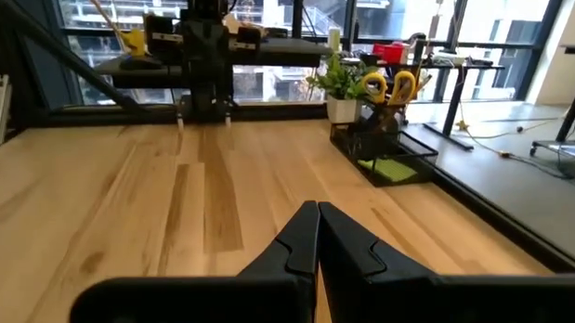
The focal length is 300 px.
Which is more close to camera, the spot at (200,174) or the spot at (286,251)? The spot at (286,251).
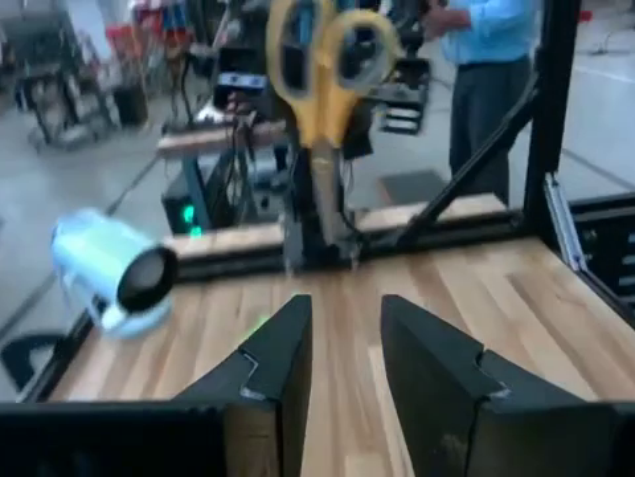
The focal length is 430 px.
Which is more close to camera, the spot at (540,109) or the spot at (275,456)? The spot at (275,456).
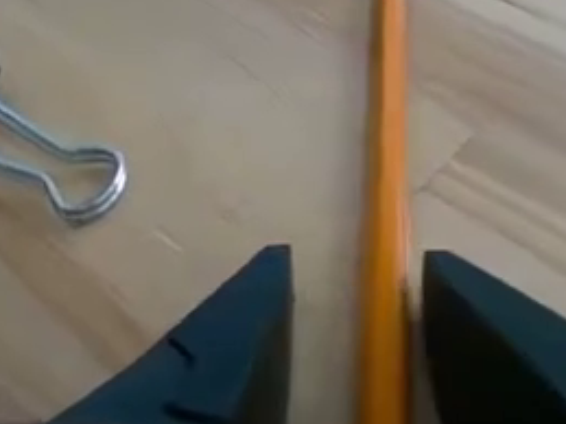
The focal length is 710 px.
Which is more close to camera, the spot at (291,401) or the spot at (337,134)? The spot at (291,401).
